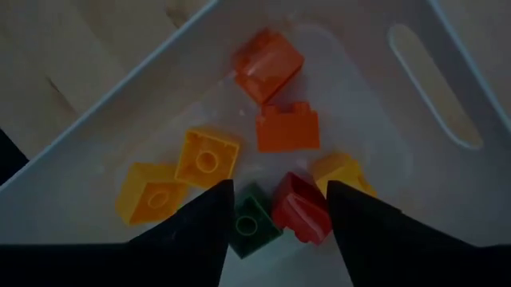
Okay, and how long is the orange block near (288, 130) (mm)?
33
